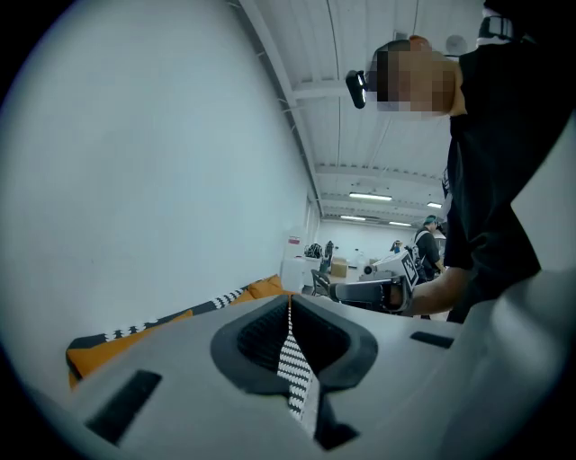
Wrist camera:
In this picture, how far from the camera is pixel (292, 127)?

173.1 cm.

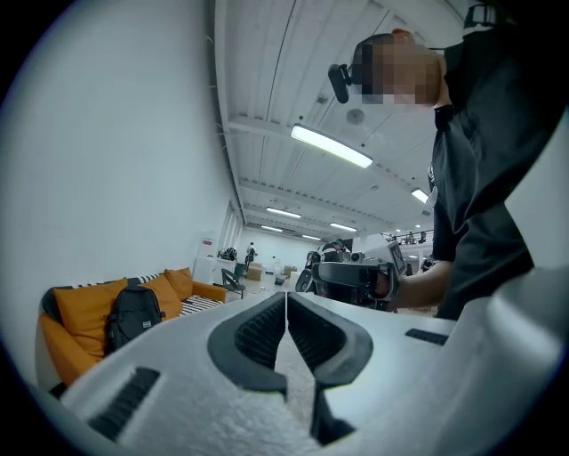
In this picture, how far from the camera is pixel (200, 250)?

202.0 cm.

